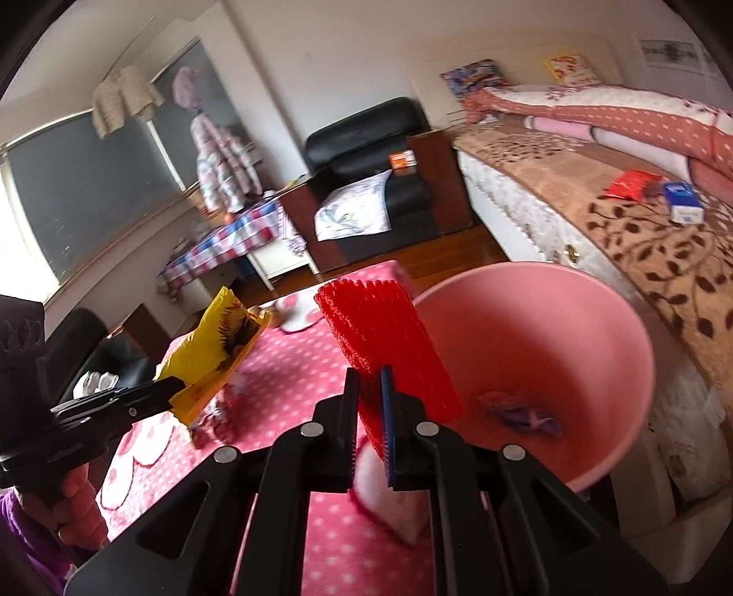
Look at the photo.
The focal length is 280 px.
Q: closest to cam between pixel x=180, y=477 and pixel x=413, y=85?
A: Out of pixel x=180, y=477 and pixel x=413, y=85, closest to the camera is pixel x=180, y=477.
Q: What depth does the camera see pixel x=281, y=107 at, in cm?
A: In camera coordinates, pixel x=281, y=107 has a depth of 165.6 cm.
Q: depth of pixel x=237, y=334 relative to pixel x=385, y=386, how much more
Measure in cm.
A: The additional distance from the camera to pixel x=237, y=334, beyond pixel x=385, y=386, is 6.1 cm.
Q: How far is pixel x=281, y=107 away from pixel x=237, y=334, in cm?
A: The direct distance between pixel x=281, y=107 and pixel x=237, y=334 works out to 216.7 cm.
Q: Estimate the distance from the camera to pixel x=399, y=291. Measure in cm.
A: In this image, the depth of pixel x=399, y=291 is roughly 14.8 cm.
Q: I need to know: is pixel x=391, y=527 over 12 cm from the camera?
A: yep
Q: Compute the norm of the vector from pixel x=180, y=477 to pixel x=399, y=291. Measure in cm.
A: From pixel x=180, y=477 to pixel x=399, y=291 it is 33.7 cm.
